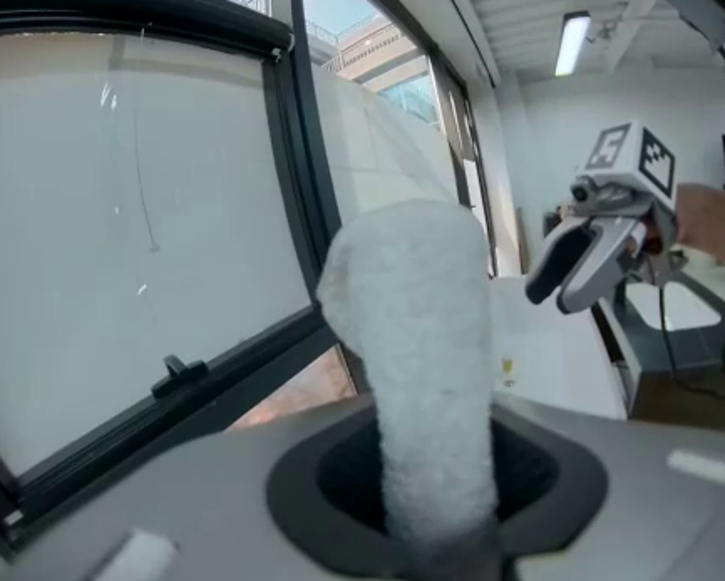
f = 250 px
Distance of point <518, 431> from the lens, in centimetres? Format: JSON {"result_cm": 6}
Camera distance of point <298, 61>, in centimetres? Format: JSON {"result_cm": 48}
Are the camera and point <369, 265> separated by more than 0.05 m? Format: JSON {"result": true}
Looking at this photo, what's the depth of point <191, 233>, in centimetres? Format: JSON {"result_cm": 46}
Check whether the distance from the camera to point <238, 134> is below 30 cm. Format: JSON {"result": false}
